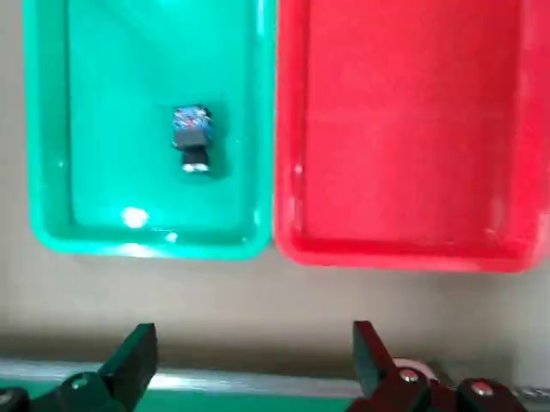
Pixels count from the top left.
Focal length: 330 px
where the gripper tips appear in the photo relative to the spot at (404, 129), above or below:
below
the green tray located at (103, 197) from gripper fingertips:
29.9 centimeters
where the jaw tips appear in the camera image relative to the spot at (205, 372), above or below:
above
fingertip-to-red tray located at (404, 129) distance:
27.1 centimeters
